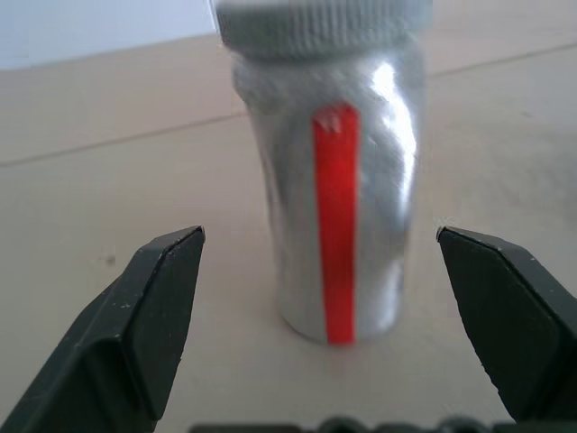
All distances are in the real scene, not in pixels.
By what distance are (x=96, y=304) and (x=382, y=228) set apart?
0.079m

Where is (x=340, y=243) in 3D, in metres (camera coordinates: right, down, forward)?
(0.015, 0.008, 0.107)

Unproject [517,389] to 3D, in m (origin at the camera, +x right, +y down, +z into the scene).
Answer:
(0.045, 0.034, 0.069)

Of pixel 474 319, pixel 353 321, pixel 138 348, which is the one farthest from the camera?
pixel 353 321

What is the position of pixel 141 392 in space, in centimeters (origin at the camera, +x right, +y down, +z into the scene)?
(-2.7, 3.2, 6.5)

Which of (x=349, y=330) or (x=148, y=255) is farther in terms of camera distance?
(x=349, y=330)

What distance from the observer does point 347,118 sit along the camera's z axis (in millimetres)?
83

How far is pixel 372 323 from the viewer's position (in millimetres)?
135

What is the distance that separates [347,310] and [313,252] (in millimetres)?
31

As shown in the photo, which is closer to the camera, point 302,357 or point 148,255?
point 148,255

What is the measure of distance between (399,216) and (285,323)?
0.066 meters

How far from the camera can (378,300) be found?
130 mm

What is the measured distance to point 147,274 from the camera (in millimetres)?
70

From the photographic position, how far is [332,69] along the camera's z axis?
77 mm

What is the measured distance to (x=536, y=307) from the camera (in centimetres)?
6.4

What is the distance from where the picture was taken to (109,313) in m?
0.061

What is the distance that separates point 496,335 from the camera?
2.98 inches

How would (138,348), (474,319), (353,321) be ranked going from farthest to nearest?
(353,321)
(474,319)
(138,348)

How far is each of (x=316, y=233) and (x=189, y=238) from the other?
3.7cm

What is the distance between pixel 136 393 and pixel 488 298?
7.5cm

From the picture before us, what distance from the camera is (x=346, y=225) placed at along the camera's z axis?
0.103 m

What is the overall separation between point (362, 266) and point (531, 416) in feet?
0.191

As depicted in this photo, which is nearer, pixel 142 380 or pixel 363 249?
pixel 142 380
